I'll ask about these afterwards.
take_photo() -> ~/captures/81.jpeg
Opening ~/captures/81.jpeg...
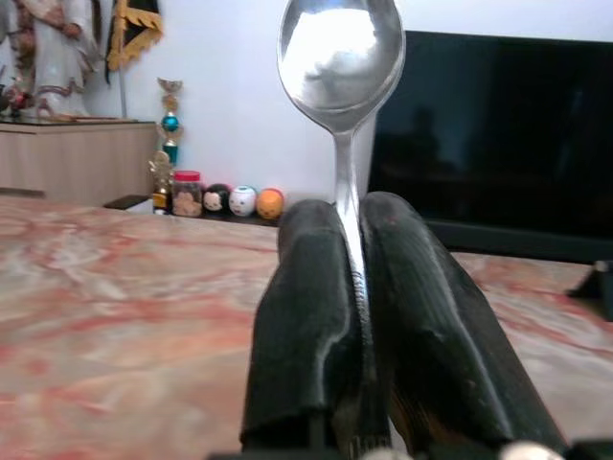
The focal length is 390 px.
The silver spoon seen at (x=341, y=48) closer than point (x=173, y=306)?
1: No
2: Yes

2: Yes

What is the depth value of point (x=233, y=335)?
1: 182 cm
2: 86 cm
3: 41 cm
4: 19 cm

3: 41 cm

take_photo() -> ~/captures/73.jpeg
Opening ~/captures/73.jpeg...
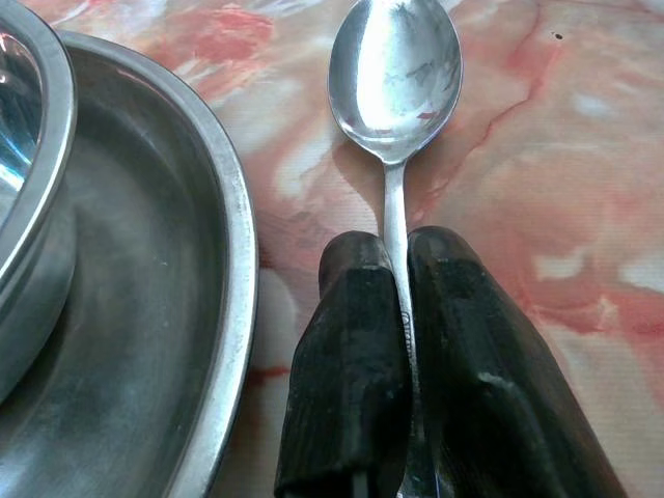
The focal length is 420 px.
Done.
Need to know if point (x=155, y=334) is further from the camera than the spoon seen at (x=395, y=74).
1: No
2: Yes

1: No

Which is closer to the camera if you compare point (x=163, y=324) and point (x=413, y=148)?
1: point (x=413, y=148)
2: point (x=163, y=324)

2: point (x=163, y=324)

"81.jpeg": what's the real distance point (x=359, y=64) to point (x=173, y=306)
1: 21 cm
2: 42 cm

2: 42 cm

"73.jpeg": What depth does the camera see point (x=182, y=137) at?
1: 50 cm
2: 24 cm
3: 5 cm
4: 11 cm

4: 11 cm

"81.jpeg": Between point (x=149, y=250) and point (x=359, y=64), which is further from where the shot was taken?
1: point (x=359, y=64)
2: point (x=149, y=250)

2: point (x=149, y=250)

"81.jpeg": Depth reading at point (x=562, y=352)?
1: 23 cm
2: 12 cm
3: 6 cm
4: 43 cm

4: 43 cm

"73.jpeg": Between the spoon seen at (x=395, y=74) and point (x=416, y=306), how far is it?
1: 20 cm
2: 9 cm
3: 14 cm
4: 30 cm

2: 9 cm

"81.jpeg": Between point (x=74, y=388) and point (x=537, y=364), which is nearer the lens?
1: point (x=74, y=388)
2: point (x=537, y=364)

1: point (x=74, y=388)

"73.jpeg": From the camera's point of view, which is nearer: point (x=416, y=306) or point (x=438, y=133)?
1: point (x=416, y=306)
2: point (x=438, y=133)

1: point (x=416, y=306)

